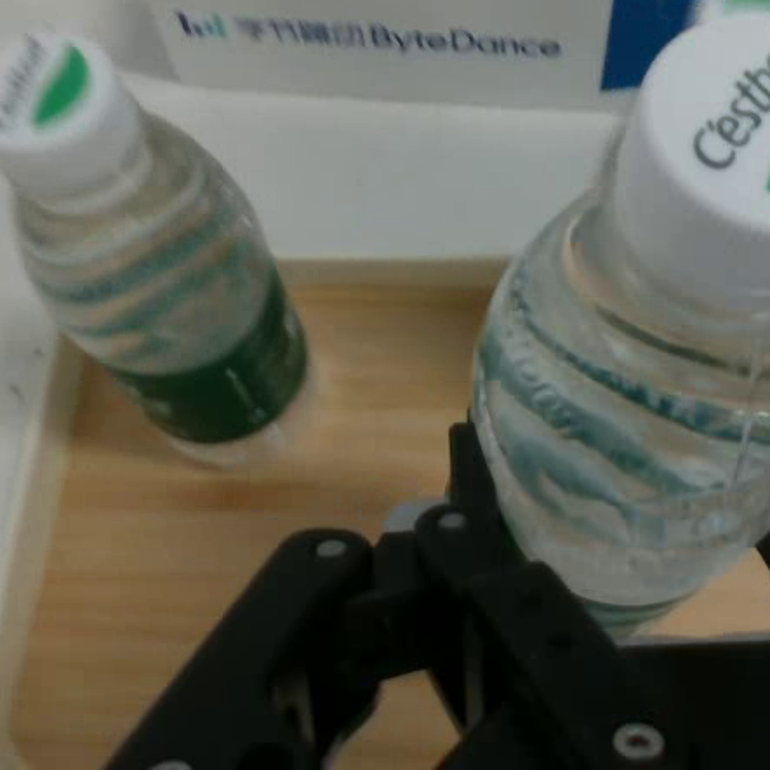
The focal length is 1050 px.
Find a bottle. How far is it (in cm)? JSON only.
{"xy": [150, 265], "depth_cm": 25.3}
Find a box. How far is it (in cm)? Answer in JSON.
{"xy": [501, 21], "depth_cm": 39.7}
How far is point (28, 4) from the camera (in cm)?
47.5
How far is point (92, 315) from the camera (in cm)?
26.2
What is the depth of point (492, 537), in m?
0.14
